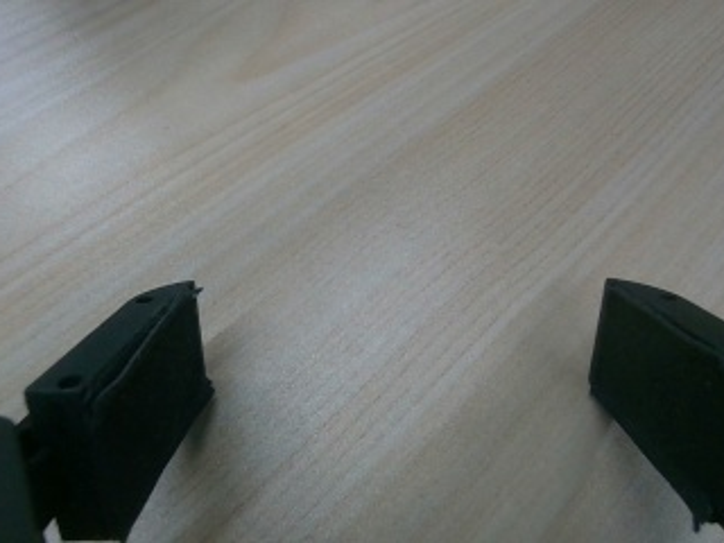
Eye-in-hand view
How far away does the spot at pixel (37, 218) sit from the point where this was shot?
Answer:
Approximately 12.2 cm.
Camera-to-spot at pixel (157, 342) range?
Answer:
Approximately 7.1 cm.
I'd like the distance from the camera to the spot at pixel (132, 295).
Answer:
Approximately 11.1 cm.
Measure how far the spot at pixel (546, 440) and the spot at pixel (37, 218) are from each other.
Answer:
Approximately 12.9 cm.
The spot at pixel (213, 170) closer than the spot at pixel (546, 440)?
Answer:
No.
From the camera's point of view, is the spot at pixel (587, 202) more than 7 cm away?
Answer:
Yes.
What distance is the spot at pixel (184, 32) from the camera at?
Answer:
Approximately 15.7 cm.
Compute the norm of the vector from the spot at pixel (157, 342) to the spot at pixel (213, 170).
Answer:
Approximately 7.0 cm.
